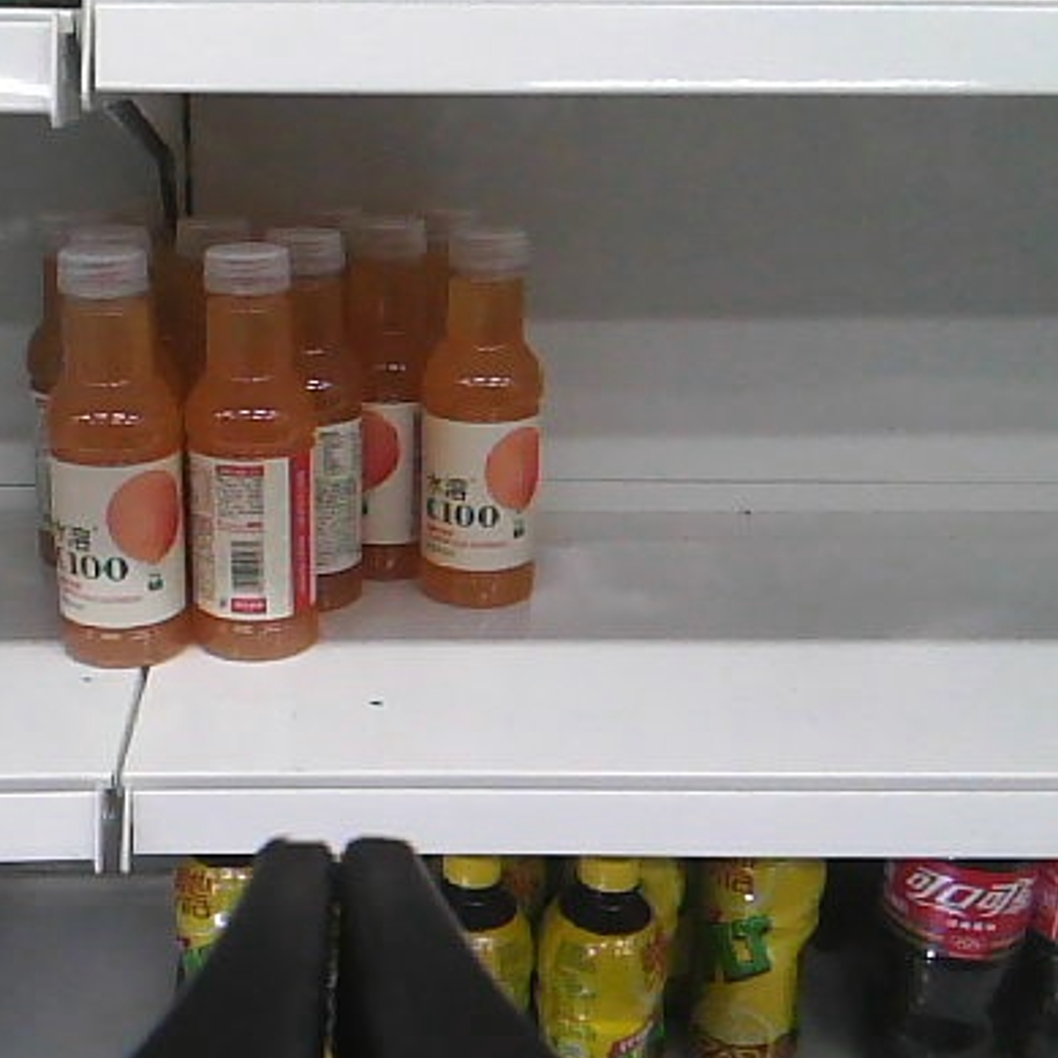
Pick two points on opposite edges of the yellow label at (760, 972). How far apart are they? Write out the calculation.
Real size: about 5.8 cm
Opposite edges: (693, 970), (797, 974)
Size in pixels = sqrt((797 - 693)^2 + (974 - 970)^2) = 104 px
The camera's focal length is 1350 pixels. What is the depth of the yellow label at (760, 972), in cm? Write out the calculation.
Distance from the camera = focal length * real size / size in pixels = 1350 * 5.8 / 104 = 75.3 cm
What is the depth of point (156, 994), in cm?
89.9
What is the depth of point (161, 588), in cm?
66.0
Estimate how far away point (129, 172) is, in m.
0.807
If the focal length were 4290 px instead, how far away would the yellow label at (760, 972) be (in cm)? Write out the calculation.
Distance from the camera = focal length * real size / size in pixels = 4290 * 5.8 / 104 = 239.2 cm
